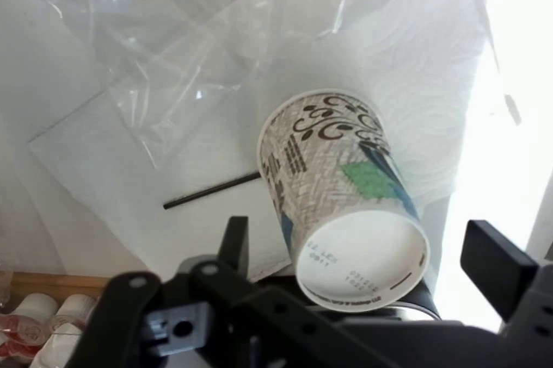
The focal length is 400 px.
Side to side, the width of the upside-down cup at (344,197) is about 6 cm.
Comparing the thin black stick at (211,189) and the upside-down cup at (344,197), the more distant object is the thin black stick.
